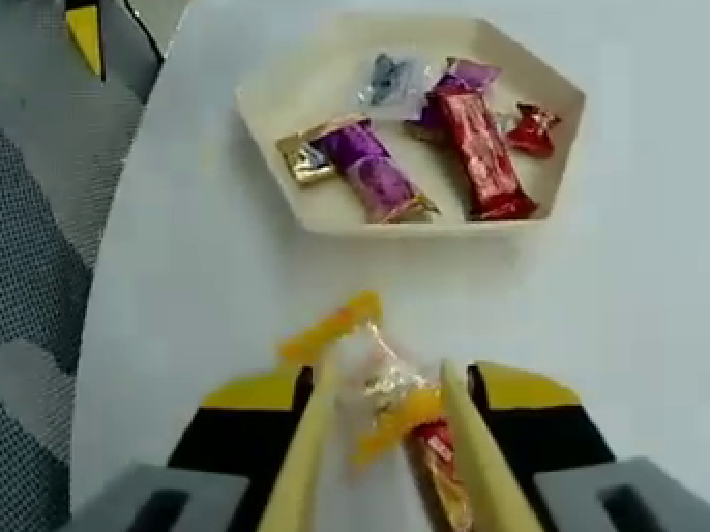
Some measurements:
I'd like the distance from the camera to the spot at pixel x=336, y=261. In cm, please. 22.4 cm, roughly.
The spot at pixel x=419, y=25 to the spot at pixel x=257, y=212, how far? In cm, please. Roughly 19.0 cm in a straight line.
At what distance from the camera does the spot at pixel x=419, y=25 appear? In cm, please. 29.2 cm from the camera.
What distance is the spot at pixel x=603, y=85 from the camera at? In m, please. Maybe 0.291 m.
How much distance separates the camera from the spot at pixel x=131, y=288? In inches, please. The camera is 8.7 in from the spot at pixel x=131, y=288.
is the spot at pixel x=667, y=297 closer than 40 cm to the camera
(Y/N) Y
